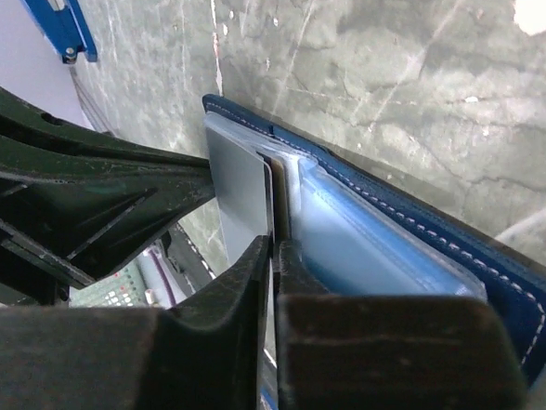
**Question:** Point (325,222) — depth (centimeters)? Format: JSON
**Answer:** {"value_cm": 12.7}

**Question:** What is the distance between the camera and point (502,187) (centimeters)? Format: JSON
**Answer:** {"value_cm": 7.2}

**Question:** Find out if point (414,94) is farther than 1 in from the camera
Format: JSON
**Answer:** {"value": true}

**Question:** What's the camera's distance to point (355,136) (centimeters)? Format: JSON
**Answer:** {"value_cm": 10.3}

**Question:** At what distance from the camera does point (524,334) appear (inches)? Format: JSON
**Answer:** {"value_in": 3.1}

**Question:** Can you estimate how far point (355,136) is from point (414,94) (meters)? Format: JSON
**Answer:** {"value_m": 0.024}

